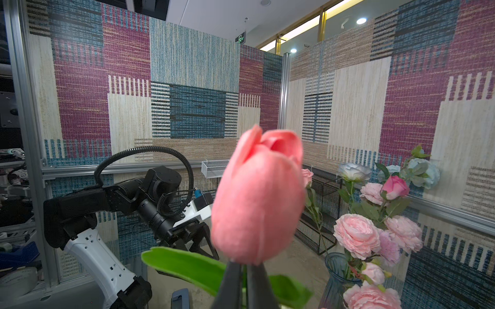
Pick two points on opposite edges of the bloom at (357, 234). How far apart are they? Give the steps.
Physical size ≈ 7.2 cm
Edge pixels: (343, 246), (372, 223)
Size in pixels = √((372 − 343)² + (246 − 223)²) = 37 px
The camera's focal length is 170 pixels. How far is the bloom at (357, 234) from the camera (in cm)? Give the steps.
Depth = focal length × physical size / size in pixels = 170 × 7.2 / 37 = 33.1 cm
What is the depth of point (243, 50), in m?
0.855
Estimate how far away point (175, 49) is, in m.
0.709
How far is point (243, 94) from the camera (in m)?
0.898
